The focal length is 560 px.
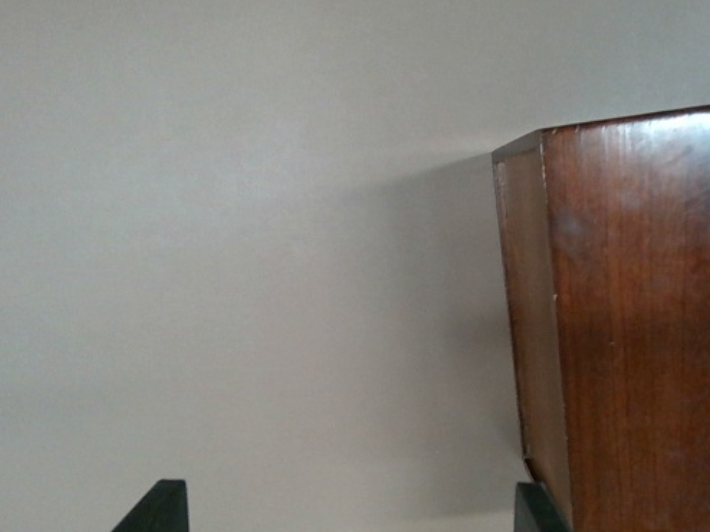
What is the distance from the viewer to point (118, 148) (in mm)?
618

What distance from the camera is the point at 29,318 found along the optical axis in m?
0.652

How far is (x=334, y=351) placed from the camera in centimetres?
62.3

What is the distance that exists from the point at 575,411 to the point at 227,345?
0.390 metres

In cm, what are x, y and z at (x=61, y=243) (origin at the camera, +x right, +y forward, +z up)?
(-32.6, 63.7, 2.4)

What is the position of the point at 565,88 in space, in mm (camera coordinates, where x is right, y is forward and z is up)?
(214, 564, 180)

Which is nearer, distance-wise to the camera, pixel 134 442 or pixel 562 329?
pixel 562 329

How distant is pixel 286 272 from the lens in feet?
2.023

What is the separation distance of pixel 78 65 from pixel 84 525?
0.534 m

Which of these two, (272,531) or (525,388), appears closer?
(525,388)

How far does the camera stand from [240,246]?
618 mm

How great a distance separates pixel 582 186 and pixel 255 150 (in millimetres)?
355

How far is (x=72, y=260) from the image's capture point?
63.8 cm

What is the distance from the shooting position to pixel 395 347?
61.5 centimetres

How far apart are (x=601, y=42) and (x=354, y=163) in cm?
27.6

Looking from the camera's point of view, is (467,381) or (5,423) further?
(5,423)

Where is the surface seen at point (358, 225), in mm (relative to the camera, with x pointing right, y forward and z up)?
(5, 602, 43)

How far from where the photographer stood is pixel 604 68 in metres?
0.558

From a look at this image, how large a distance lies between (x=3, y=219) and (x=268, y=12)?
36.9 cm

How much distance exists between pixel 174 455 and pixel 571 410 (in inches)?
18.60

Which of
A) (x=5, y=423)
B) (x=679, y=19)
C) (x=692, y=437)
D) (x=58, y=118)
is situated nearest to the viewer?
(x=692, y=437)

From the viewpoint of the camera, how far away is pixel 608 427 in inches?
15.23

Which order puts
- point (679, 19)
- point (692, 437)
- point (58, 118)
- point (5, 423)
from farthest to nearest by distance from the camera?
point (5, 423) → point (58, 118) → point (679, 19) → point (692, 437)
